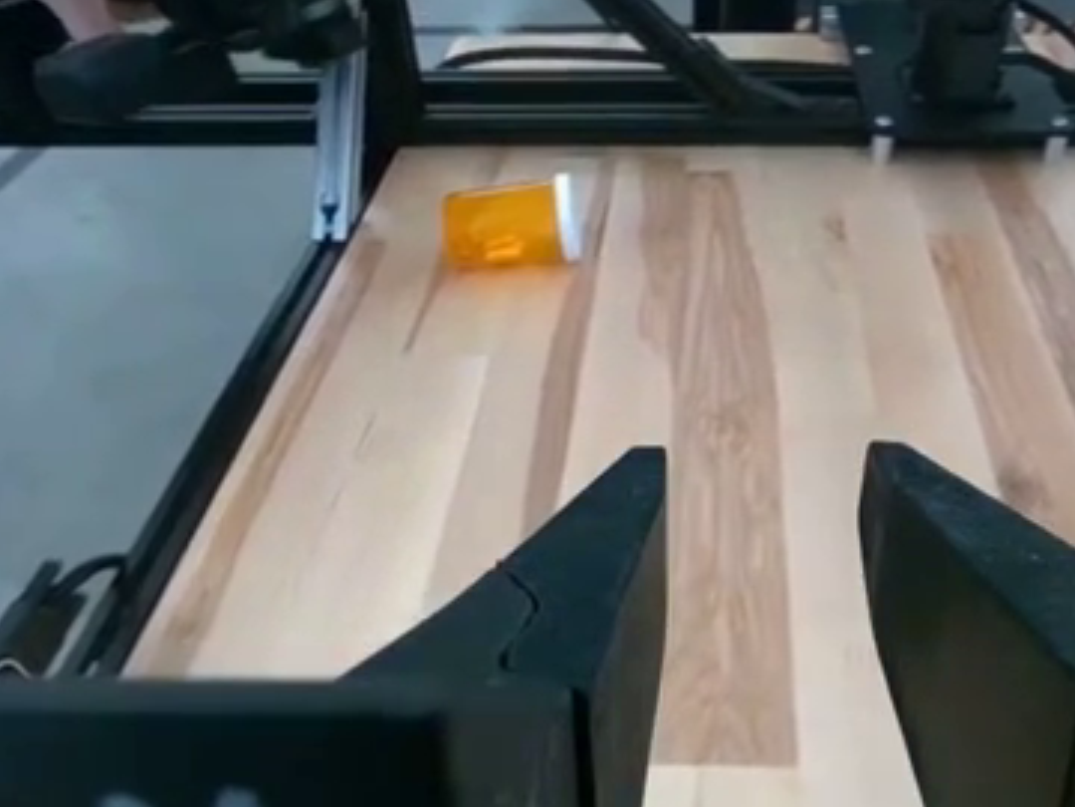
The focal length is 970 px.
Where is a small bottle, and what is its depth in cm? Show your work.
Location: (515, 225)
Edge pixels: (446, 239), (575, 216)
Apparent size = sqrt((575 - 446)^2 + (239 - 216)^2) = 131 px
True size: about 7.0 cm
Distance = focal length * true size / apparent size = 970 * 7.0 / 131 = 51.8 cm
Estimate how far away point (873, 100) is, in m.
0.61
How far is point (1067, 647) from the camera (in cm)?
6.2
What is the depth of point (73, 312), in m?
1.86
